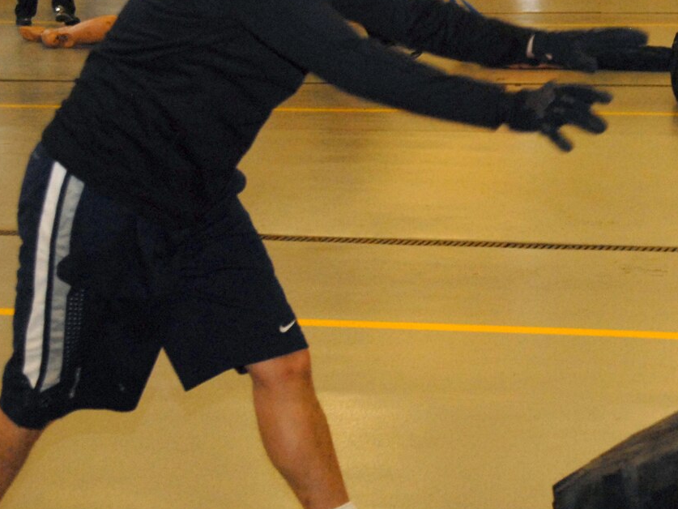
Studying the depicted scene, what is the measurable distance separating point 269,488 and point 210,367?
0.87 m

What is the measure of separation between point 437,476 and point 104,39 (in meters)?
1.39

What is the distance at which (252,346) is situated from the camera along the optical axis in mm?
3050

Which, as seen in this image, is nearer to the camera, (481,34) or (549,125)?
(549,125)

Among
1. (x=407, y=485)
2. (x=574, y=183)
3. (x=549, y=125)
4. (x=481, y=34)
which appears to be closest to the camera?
(x=549, y=125)

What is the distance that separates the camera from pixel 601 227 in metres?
6.36

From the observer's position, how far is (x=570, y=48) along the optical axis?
299cm

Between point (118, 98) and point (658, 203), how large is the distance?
4.14 metres

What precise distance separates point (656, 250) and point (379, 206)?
1.36 metres

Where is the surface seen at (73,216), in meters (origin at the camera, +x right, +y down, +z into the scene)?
(-0.47, -0.07, 2.97)

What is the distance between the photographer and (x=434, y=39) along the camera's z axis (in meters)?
3.16

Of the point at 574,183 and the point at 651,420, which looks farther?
the point at 574,183

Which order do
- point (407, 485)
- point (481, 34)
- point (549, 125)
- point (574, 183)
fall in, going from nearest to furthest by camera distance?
point (549, 125), point (481, 34), point (407, 485), point (574, 183)

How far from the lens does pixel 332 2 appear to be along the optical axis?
10.1 feet

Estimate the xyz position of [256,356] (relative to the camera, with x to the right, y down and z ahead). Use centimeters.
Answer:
(-15, 19, 306)

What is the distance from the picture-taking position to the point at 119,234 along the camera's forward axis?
296 centimetres

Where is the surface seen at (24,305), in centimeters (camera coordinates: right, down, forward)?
(-56, 9, 303)

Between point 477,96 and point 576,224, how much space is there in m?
3.87

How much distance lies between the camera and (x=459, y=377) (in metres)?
4.60

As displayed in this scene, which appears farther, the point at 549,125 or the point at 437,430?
the point at 437,430

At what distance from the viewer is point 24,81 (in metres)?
10.6

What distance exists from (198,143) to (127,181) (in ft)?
0.46

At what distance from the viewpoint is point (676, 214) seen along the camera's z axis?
6.52 meters
